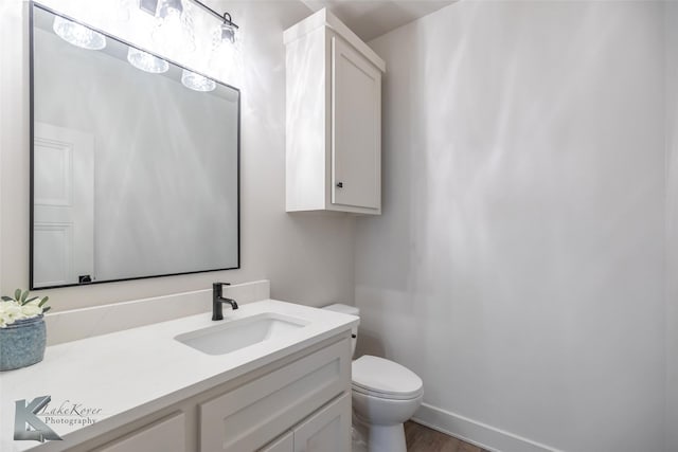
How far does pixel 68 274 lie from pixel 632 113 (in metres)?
2.24

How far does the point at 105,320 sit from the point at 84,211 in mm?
355

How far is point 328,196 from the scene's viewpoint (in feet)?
5.16

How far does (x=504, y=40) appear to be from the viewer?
1.68 meters

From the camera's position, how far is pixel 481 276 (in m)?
1.75

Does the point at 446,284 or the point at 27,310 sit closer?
the point at 27,310

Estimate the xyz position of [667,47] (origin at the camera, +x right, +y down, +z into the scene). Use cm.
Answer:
(137, -74, 131)

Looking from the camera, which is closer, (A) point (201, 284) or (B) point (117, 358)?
(B) point (117, 358)

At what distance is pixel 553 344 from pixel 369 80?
172cm

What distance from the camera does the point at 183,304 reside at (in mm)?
1217

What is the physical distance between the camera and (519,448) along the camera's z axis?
63.7 inches

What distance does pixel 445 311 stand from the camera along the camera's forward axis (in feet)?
6.13

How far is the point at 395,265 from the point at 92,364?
1615 millimetres

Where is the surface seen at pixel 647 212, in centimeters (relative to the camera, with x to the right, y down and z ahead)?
(132, -6, 134)

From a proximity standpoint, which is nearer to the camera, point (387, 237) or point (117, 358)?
point (117, 358)

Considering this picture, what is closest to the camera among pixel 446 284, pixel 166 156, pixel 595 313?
pixel 166 156

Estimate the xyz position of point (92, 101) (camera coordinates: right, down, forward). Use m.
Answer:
(-0.80, -0.41, 1.02)

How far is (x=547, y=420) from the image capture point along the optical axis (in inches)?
61.6

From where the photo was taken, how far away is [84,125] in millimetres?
1003

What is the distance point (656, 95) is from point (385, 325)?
178cm

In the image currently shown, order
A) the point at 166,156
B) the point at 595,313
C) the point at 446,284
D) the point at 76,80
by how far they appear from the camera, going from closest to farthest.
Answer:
the point at 76,80
the point at 166,156
the point at 595,313
the point at 446,284

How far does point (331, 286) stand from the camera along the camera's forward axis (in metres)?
2.02

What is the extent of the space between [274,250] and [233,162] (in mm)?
490
